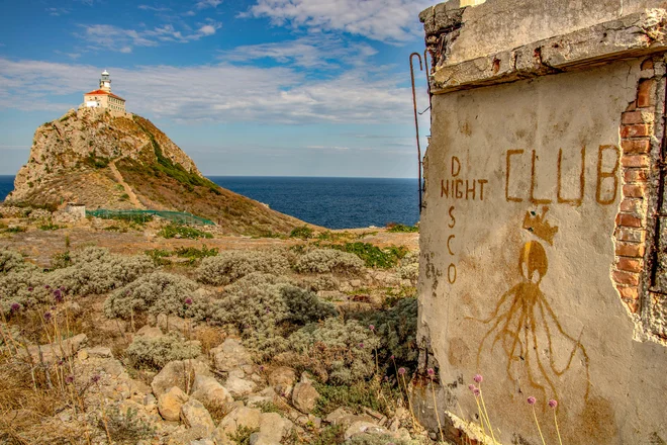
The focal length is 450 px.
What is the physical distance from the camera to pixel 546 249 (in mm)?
3344

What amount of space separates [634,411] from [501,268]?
1288 mm

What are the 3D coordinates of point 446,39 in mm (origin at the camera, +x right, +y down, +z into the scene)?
(1021, -1652, 4043)

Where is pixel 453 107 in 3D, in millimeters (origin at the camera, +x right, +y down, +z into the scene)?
(1095, -1049, 4082)

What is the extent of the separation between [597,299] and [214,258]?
347 inches

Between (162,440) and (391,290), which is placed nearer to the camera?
(162,440)

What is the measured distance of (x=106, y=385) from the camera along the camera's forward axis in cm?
479

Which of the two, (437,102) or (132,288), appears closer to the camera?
(437,102)

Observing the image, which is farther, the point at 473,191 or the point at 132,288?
the point at 132,288

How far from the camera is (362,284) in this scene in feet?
33.2

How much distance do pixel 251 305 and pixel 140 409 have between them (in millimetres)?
2791

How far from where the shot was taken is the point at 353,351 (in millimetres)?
5426

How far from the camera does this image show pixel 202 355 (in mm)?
5992

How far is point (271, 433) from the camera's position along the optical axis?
4215 millimetres

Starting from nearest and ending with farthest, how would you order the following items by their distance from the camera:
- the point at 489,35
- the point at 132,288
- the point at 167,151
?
the point at 489,35
the point at 132,288
the point at 167,151

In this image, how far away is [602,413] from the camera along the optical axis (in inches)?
120

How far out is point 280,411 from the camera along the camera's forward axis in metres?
4.69

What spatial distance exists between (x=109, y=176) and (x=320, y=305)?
36678mm

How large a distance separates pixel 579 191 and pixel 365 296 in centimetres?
579

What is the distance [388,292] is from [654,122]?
663 centimetres

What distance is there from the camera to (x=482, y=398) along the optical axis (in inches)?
154

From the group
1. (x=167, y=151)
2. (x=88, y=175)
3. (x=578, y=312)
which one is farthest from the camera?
(x=167, y=151)

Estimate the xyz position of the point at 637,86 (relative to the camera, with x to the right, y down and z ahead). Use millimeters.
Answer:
(1908, -854, 2805)
